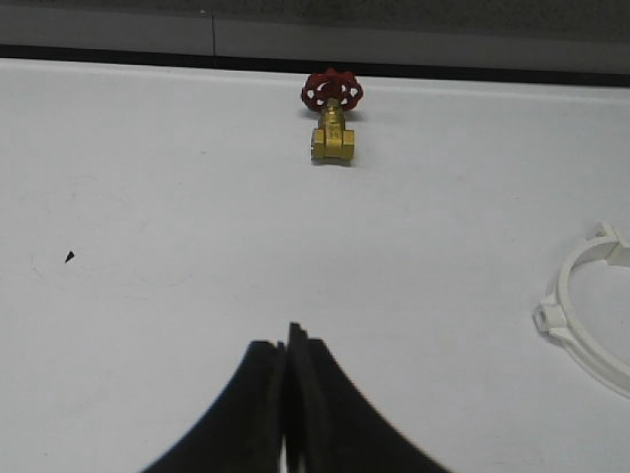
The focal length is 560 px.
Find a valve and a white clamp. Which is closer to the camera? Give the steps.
Valve: at (333, 91), depth ≈ 47.4 cm
White clamp: at (555, 318), depth ≈ 36.1 cm
Compare the depths: 36.1 < 47.4
Closer to the camera: white clamp
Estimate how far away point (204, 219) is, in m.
0.418
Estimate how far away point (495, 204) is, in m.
0.440
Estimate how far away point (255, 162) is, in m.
0.459
